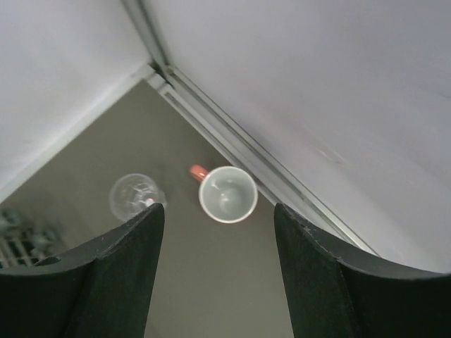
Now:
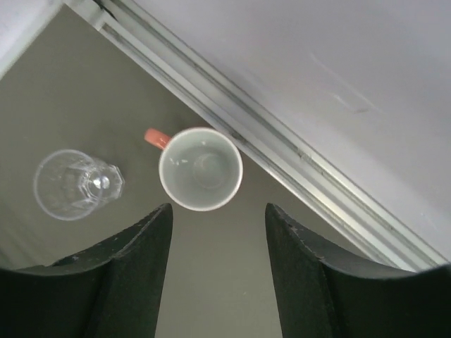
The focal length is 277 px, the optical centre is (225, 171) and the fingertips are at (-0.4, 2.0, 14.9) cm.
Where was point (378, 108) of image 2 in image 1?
[346, 161]
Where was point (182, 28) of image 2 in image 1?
[221, 99]
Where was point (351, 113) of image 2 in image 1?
[332, 164]
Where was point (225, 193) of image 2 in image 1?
[243, 212]
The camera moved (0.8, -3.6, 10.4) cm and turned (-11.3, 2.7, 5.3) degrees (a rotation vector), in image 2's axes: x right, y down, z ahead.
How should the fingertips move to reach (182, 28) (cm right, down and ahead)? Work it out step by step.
In image 1: (221, 99)
Lens distortion: small, but the parallax is too slight for a reliable depth
Depth ≈ 30.6 cm
Right of the camera = (x − centre x) × depth / focal length = (182 − 225) × 30.6 / 277 = -4.8 cm
Down from the camera = (y − centre y) × depth / focal length = (28 − 171) × 30.6 / 277 = -15.8 cm
From the fingertips = (right, down, depth) − fingertips = (-4.8, -15.8, 30.6) − (-0.4, 2.0, 14.9) = (-4.4, -17.8, 15.7) cm
Between the fingers? no
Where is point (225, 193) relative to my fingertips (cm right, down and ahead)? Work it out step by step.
In image 1: (243, 212)
Lens distortion: small
With the camera's turn undone = (243, 212) rotated by (11.3, -2.7, -5.3) degrees = (231, 156)
Shift in y = 156 − 193 = -37 px
Pixels from centre = 156 − 171 = -15 px
Depth = (focal length × move down − pixels from centre × move ahead) / shift = (277 × (-3.6) − (-15) × 10.4) / (-37) = (-997.2 − (-156)) / (-37) = -841.2 / (-37) = 22.7 cm
Right of the camera = (x − centre x) × depth / focal length = (225 − 225) × 22.7 / 277 = 0.0 cm
Down from the camera = (y − centre y) × depth / focal length = (193 − 171) × 22.7 / 277 = 1.8 cm
From the fingertips = (right, down, depth) − fingertips = (0.0, 1.8, 22.7) − (-0.4, 2.0, 14.9) = (0.4, -0.2, 7.8) cm
Between the fingers? no
